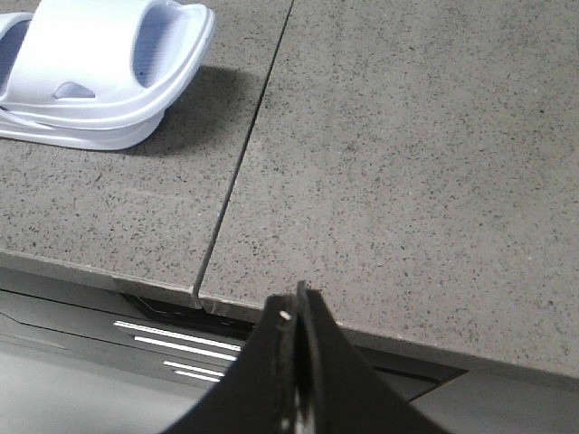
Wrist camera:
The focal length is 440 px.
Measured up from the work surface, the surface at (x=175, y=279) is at 0.0 centimeters.
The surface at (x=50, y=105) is 5.5 centimeters above the work surface.
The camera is 28.8 centimeters above the work surface.
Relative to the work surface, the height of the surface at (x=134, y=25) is 8.9 centimeters.
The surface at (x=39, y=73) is 7.5 centimeters above the work surface.
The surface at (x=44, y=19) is 9.2 centimeters above the work surface.
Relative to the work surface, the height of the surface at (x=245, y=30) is 0.0 centimeters.
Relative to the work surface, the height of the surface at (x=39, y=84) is 6.9 centimeters.
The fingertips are 17.2 centimeters off the work surface.
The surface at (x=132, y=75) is 7.8 centimeters above the work surface.
